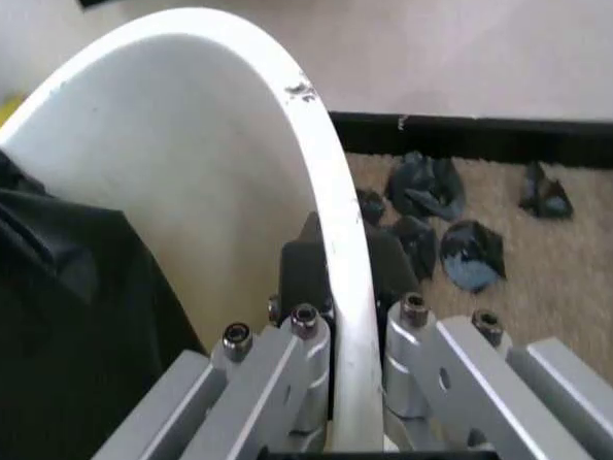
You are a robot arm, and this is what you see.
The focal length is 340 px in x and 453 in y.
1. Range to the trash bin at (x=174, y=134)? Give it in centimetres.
17.9
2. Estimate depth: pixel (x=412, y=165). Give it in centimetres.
43.4
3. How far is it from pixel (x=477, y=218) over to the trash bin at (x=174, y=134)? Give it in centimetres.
35.2
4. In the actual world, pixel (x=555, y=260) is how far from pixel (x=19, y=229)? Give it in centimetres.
45.5
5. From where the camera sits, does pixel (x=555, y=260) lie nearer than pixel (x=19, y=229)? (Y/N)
N
